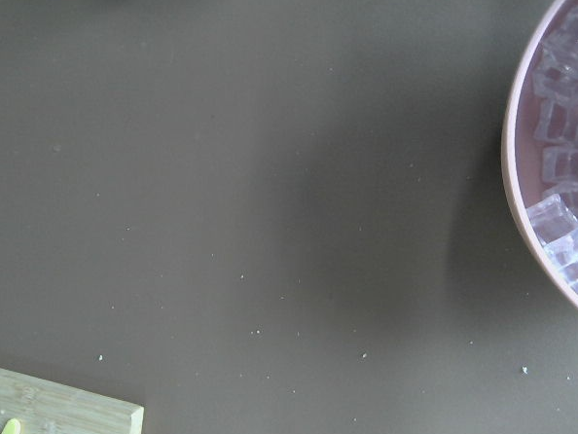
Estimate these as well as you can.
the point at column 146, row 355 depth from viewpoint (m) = 0.327
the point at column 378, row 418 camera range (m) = 0.294
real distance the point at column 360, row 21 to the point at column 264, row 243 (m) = 0.162
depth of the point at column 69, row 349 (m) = 0.340
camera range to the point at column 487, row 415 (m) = 0.280
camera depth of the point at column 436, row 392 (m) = 0.287
